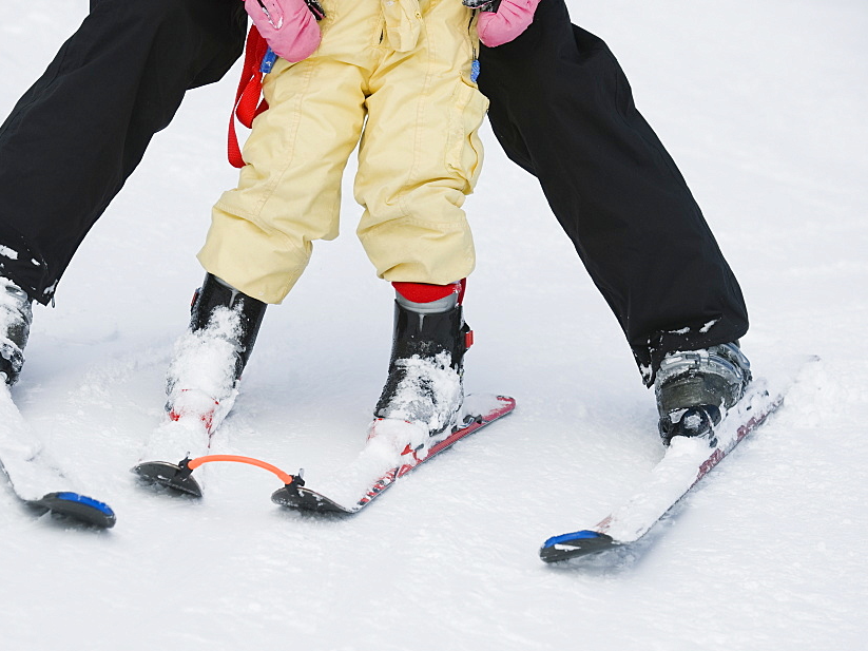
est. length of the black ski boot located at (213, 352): 0.26 meters.
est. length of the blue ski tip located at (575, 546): 0.13 meters.
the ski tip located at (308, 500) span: 0.15 meters.
